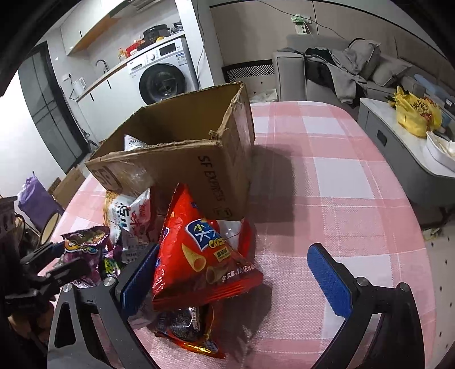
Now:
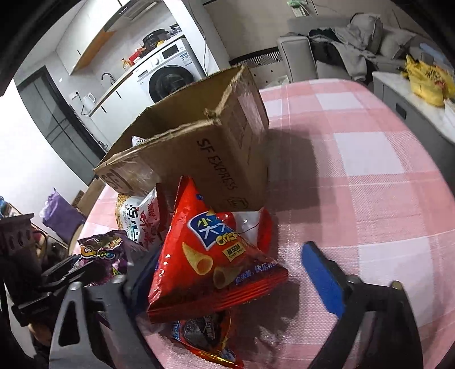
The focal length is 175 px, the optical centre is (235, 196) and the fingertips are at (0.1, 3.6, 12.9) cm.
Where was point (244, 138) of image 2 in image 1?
[236, 156]
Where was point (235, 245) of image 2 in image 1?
[223, 249]
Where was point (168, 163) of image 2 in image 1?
[165, 169]
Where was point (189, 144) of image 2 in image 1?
[190, 157]
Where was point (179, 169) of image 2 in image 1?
[175, 176]
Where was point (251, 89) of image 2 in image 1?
[246, 109]
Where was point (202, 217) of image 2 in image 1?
[197, 223]
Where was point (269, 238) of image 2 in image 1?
[248, 245]
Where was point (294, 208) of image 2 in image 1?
[270, 221]
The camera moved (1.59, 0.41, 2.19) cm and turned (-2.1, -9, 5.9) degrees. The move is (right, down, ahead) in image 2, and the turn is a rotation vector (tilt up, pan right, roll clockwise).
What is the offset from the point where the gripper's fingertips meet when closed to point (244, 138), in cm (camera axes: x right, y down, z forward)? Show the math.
In image 1: (236, 156)
Lens distortion: small
Without the rotation = (236, 156) rotated by (2.1, 9, -5.9) degrees = (259, 147)
Parallax in x = 259 - 244 = 15 px
Pixels from centre = 259 - 235 = 24 px
Depth = (focal length * move right - pixels from centre * move ahead) / parallax = (175 * 1.59 - 24 * 2.19) / 15 = (278.25 - 52.56) / 15 = 225.69 / 15 = 15.0 cm
Right of the camera ≈ 0.8 cm
Down from the camera ≈ -5.2 cm
Offset = (right, down, depth) - fingertips = (0.8, -5.2, 15.0) - (0.1, 3.6, 12.9) = (0.7, -8.8, 2.1) cm
If I closed now, would that point be between the fingertips? no
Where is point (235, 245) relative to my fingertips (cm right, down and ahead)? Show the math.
In image 1: (223, 249)
Lens distortion: small
Without the rotation = (223, 249) rotated by (2.1, 9, -5.9) degrees = (256, 242)
Parallax in x = 256 - 235 = 21 px
Pixels from centre = 256 - 235 = 21 px
Depth = (focal length * move right - pixels from centre * move ahead) / parallax = (175 * 1.59 - 21 * 2.19) / 21 = (278.25 - 45.99) / 21 = 232.26 / 21 = 11.1 cm
Right of the camera = (x - centre x) * depth / focal length = (235 - 235) * 11.1 / 175 = 0.0 cm
Down from the camera = (y - centre y) * depth / focal length = (245 - 196) * 11.1 / 175 = 3.1 cm
Offset = (right, down, depth) - fingertips = (0.0, 3.1, 11.1) - (0.1, 3.6, 12.9) = (-0.1, -0.5, -1.8) cm
If I closed now, would that point be between the fingertips? yes
